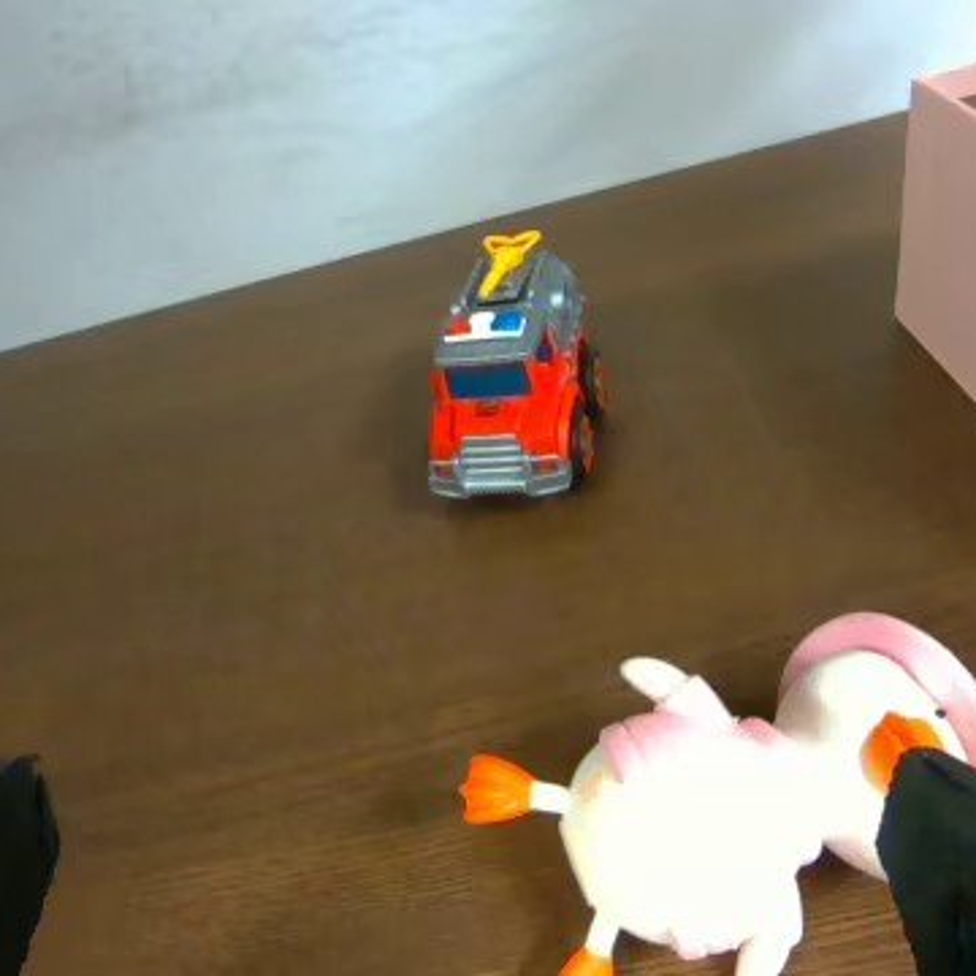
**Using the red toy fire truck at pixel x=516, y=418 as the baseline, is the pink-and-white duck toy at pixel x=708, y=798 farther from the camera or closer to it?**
Closer.

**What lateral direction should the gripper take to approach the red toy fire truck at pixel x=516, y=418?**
Right.

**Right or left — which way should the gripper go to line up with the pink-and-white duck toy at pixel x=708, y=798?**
Right.

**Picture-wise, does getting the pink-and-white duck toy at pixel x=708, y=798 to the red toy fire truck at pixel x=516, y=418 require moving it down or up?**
Up.

